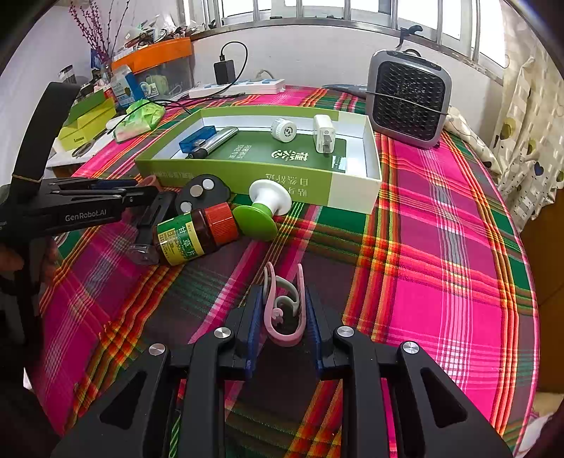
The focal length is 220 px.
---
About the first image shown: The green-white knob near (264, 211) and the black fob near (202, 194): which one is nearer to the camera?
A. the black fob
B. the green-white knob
B.
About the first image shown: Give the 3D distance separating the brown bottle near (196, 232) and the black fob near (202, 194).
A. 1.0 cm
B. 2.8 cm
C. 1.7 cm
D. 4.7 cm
D.
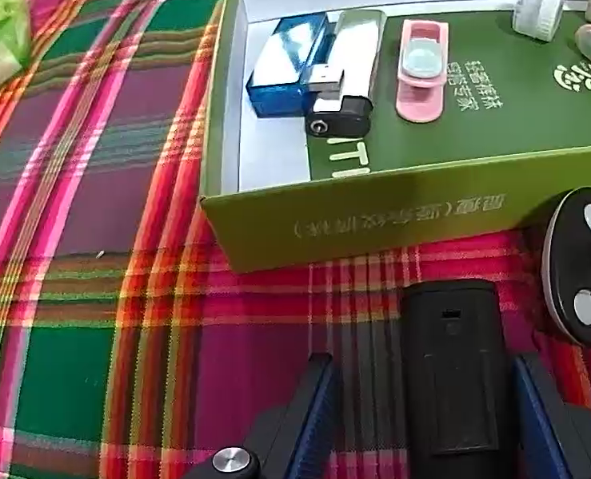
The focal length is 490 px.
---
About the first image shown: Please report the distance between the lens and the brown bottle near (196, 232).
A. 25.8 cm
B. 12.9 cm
B.
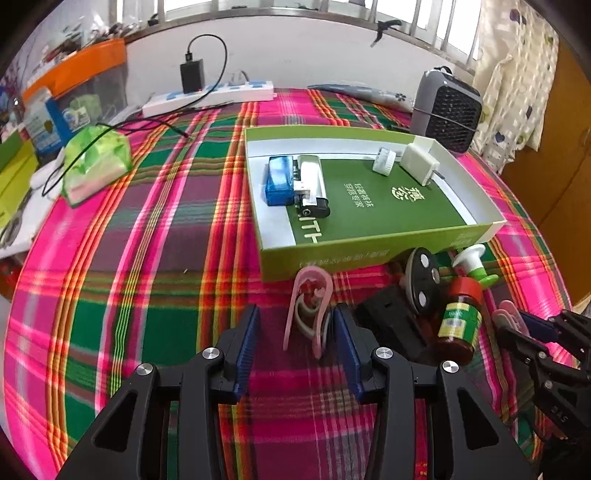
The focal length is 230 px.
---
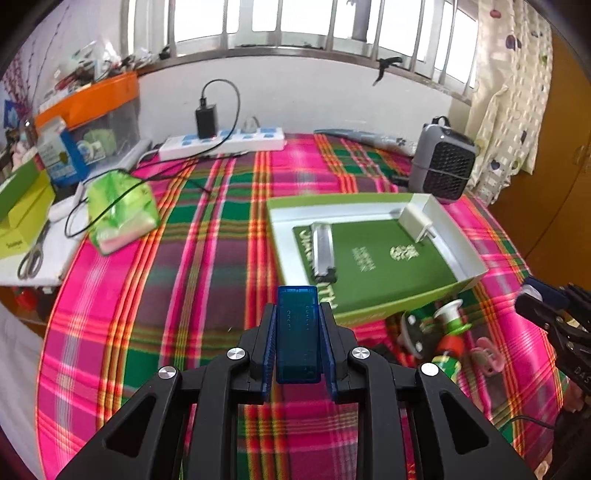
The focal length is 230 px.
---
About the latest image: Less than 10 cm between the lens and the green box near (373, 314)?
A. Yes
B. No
B.
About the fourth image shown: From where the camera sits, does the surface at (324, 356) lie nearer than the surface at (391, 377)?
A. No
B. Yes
A.
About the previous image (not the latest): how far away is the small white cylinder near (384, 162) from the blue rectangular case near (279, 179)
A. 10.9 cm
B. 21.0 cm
A.
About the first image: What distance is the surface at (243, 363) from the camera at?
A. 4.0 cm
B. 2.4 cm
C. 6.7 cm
C.
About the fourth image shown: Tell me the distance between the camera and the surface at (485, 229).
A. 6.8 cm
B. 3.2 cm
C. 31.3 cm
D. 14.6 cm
C.
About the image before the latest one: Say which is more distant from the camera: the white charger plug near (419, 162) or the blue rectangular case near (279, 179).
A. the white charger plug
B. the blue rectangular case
A.
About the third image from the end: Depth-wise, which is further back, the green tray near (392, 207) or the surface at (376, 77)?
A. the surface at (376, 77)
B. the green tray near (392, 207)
A.
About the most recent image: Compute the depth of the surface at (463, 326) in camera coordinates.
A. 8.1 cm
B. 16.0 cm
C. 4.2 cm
B.
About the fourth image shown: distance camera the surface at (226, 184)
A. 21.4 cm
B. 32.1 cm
B.
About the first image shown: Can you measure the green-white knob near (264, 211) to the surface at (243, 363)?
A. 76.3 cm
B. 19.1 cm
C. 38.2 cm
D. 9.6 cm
D.
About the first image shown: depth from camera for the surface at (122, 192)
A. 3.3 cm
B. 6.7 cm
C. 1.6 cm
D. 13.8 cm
D.
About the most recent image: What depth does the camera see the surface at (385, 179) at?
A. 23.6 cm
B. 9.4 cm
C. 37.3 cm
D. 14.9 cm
C.
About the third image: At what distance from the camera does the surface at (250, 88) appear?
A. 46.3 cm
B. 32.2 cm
B.
